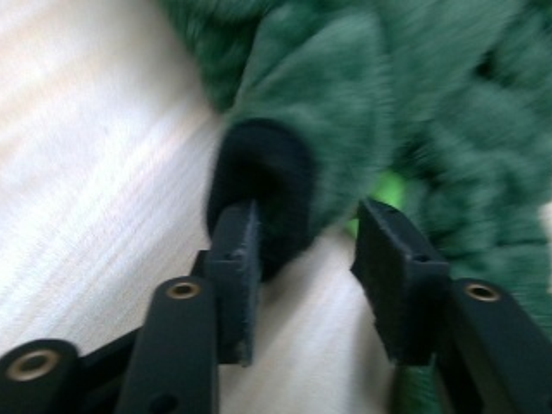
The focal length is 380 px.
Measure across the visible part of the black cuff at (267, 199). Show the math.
Physical span ≈ 2.5 cm
Edges: (211, 194), (309, 203)
Span in the image = √((309 - 211)² + (203 - 194)²) = 98 px
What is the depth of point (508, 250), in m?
0.120
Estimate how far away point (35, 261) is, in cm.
11.1
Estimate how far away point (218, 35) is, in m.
0.112
